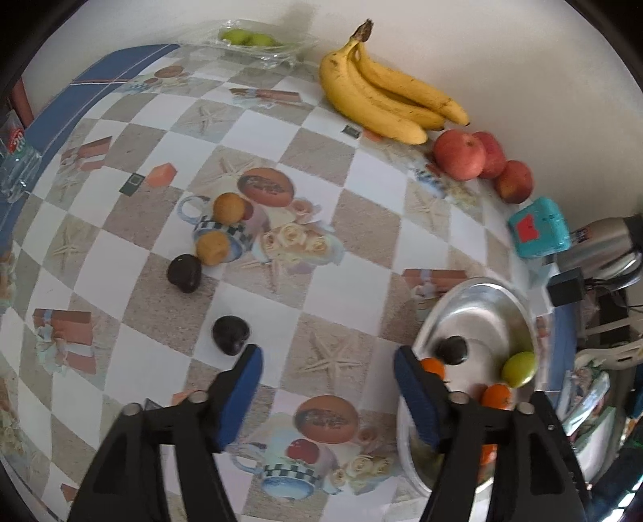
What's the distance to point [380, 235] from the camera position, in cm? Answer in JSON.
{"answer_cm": 22.3}
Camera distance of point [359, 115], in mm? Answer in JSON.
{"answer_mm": 242}
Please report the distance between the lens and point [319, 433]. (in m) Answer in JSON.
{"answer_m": 0.163}
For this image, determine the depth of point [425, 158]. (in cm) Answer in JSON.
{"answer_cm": 28.3}
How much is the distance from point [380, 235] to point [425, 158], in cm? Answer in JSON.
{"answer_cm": 16.2}
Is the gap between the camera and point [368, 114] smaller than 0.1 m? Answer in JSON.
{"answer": false}
